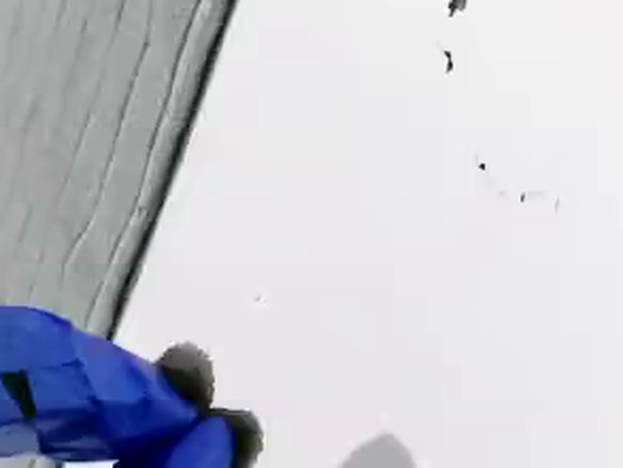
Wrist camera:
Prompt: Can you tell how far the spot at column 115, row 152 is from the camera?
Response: Around 10.4 in.

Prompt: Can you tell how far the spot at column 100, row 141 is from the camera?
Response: Around 10.8 in.

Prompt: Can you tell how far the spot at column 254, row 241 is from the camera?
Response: Around 7.4 in.

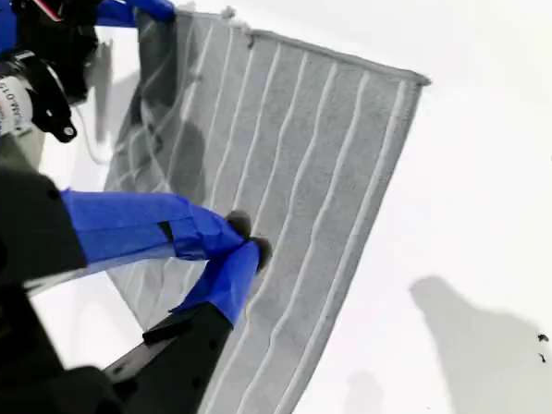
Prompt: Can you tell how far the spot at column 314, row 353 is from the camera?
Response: Around 10.2 in.

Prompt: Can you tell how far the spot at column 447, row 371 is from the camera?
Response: Around 7.9 in.

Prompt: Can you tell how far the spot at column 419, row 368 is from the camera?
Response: Around 8.3 in.

